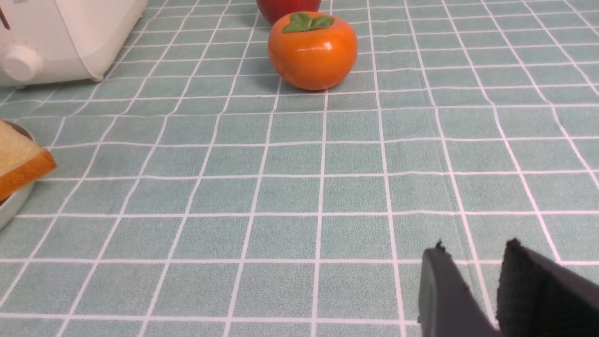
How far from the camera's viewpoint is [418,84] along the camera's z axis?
42.0 centimetres

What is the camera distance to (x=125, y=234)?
0.302 metres

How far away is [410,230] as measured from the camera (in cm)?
28.4

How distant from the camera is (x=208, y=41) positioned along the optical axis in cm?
53.3

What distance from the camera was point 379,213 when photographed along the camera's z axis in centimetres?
29.7

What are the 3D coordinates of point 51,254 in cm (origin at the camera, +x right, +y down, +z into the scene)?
(-17.7, 5.4, 29.3)

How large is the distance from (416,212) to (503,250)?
2.32 inches

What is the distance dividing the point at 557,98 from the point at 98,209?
39.9cm

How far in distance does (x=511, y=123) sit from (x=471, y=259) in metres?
0.154

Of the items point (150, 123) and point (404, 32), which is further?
point (404, 32)

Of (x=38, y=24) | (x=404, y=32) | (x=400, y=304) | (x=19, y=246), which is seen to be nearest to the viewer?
(x=400, y=304)

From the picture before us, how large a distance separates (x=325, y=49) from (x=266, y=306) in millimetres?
236

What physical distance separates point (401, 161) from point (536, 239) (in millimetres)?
110

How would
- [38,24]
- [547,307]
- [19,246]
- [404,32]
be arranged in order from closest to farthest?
[547,307], [19,246], [38,24], [404,32]

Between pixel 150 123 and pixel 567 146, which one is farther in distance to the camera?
pixel 150 123

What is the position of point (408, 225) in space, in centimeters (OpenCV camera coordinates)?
(6.8, 3.3, 28.7)

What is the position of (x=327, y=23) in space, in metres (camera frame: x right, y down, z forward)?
(0.018, -0.145, 0.403)

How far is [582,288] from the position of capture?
0.300 ft

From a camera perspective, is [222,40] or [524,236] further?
[222,40]

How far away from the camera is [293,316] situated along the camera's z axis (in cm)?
24.4

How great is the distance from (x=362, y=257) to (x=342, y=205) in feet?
0.158

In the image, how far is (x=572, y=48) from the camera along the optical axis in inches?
17.59

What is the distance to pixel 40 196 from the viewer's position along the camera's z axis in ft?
1.111
